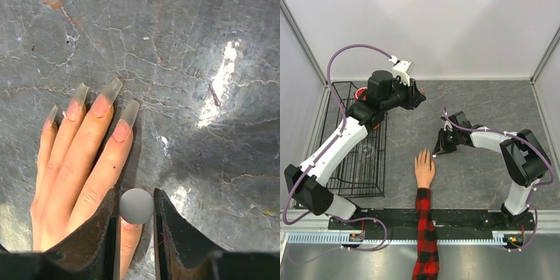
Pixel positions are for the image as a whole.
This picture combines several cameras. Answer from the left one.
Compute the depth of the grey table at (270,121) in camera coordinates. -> 120 millimetres.
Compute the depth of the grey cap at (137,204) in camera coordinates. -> 130 millimetres.
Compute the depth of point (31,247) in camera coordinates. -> 312 millimetres.
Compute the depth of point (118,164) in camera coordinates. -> 164 millimetres.
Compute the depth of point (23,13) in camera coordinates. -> 185 millimetres.
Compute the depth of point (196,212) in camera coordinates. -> 159 millimetres.
